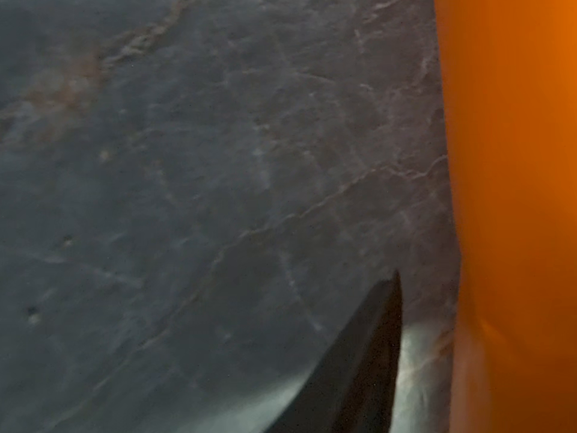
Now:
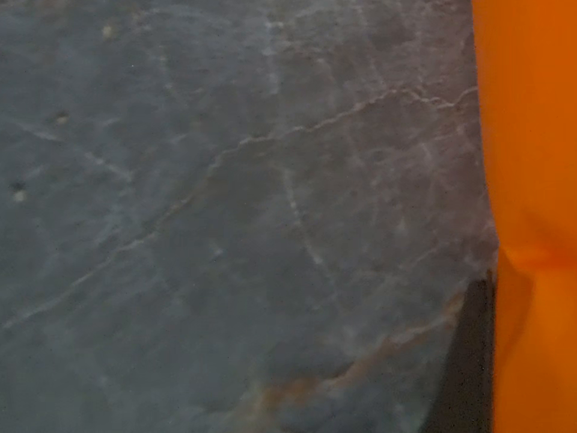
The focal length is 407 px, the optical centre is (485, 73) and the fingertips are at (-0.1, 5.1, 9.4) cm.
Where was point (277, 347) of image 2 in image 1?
[288, 408]
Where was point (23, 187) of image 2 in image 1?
[37, 310]
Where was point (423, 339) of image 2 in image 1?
[415, 377]
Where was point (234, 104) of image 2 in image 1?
[230, 204]
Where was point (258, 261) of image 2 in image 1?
[264, 337]
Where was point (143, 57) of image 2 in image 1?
[141, 174]
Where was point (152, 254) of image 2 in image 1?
[166, 348]
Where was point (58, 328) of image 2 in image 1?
[83, 431]
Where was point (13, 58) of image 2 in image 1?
[15, 194]
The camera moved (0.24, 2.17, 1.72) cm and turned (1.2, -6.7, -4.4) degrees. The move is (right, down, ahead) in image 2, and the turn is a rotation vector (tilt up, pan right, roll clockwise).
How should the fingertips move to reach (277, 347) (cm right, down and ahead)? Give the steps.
In image 1: (288, 408)
Lens distortion: small, but non-square pixels can throw off triangulation
Depth ~ 9.1 cm
Right of the camera ~ -4.7 cm
Down from the camera ~ 5.7 cm
Offset = (right, down, depth) - fingertips = (-4.7, 5.7, 9.1) - (-0.1, 5.1, 9.4) = (-4.6, 0.6, -0.3) cm
Between the fingers? maybe
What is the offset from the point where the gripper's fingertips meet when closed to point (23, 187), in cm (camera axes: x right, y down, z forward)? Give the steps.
In image 1: (37, 310)
Lens distortion: small
With the camera's turn undone = (37, 310) rotated by (-1.2, 6.7, 4.4) degrees = (112, 264)
Disparity in x = 112 - 23 = 89 px
Pixels from centre = 112 - 485 = -373 px
Depth = (focal length * move right - pixels from centre * move ahead) / disparity = (407 * 0.24 - (-373) * 1.72) / 89 = (97.68 - (-641.56)) / 89 = 739.24 / 89 = 8.3 cm
Right of the camera = (x - centre x) * depth / focal length = (23 - 485) * 8.3 / 407 = -9.4 cm
Down from the camera = (y - centre y) * depth / focal length = (187 - 73) * 8.3 / 407 = 2.3 cm
Offset = (right, down, depth) - fingertips = (-9.4, 2.3, 8.3) - (-0.1, 5.1, 9.4) = (-9.3, -2.8, -1.1) cm
Between the fingers? no
